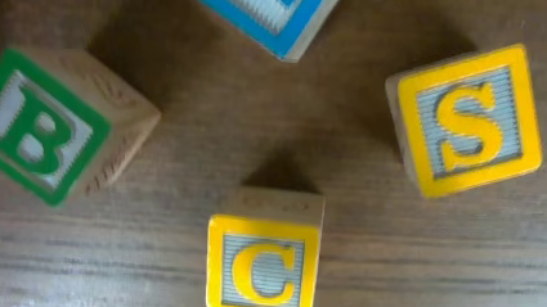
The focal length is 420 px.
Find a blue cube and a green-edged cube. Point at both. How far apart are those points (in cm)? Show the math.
Blue cube: pixel (277, 0), depth ≈ 9.4 cm
Green-edged cube: pixel (61, 122), depth ≈ 10.4 cm
Gap in the image plane ≈ 6.1 cm
Depth gap = 10.4 - 9.4 = 1.0 cm
Total distance = √(gap in the image plane² + depth gap²) = √(6.1² + 1.0²) = 6.2 cm
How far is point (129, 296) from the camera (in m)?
0.152
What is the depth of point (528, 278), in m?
0.144
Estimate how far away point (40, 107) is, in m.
0.103
